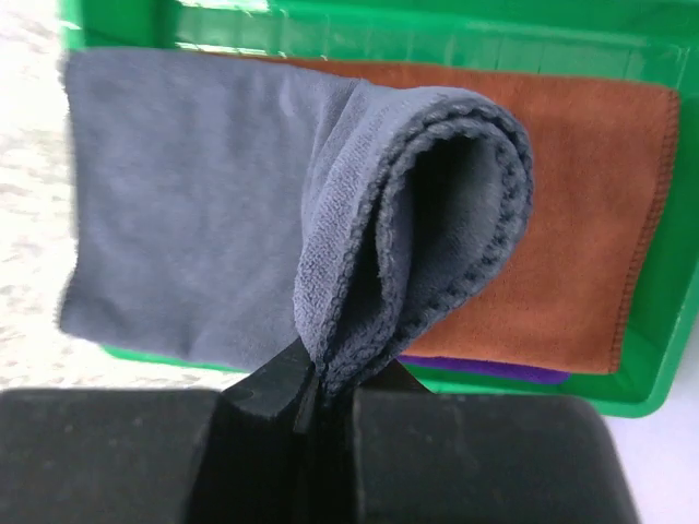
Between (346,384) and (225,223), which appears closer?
(346,384)

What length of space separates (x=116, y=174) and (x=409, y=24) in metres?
0.19

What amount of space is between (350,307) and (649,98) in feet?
0.72

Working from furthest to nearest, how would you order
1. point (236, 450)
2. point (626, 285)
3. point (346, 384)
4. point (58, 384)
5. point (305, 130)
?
1. point (58, 384)
2. point (626, 285)
3. point (305, 130)
4. point (346, 384)
5. point (236, 450)

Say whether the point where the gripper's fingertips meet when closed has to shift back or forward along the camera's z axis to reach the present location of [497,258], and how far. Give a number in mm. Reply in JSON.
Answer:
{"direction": "back", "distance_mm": 58}

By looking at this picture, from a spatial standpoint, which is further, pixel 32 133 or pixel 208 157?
pixel 32 133

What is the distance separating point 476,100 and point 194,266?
0.640ft

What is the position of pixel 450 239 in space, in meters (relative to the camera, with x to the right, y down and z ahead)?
(0.022, -0.005, 0.102)

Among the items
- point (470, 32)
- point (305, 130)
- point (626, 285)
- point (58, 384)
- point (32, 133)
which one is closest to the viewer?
point (305, 130)

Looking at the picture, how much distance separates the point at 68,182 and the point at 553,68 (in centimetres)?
34.6

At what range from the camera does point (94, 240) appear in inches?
9.22

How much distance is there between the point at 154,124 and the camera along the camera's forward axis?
0.708 ft

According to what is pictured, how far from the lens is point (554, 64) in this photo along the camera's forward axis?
0.27m

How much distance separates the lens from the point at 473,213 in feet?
0.32

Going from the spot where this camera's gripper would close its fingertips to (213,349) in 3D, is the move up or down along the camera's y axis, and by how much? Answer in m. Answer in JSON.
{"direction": "down", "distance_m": 0.033}

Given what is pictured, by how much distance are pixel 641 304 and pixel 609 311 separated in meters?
0.05

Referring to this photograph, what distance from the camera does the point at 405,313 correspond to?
0.322 feet

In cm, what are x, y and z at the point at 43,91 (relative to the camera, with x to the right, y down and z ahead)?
(-21.8, -11.7, 29.4)

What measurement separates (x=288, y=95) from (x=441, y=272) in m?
0.16

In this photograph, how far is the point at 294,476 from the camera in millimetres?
60

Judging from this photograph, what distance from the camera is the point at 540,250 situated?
9.50 inches

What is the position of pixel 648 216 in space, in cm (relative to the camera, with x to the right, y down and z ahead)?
(15.8, -2.4, 23.2)

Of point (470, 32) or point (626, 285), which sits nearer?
point (626, 285)

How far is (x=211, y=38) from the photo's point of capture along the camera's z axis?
277 millimetres

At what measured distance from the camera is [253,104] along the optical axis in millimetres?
218

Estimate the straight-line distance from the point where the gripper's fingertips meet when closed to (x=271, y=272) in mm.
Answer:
101

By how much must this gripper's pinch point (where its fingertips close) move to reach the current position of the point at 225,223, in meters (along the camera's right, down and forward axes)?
(-0.067, -0.038, 0.083)
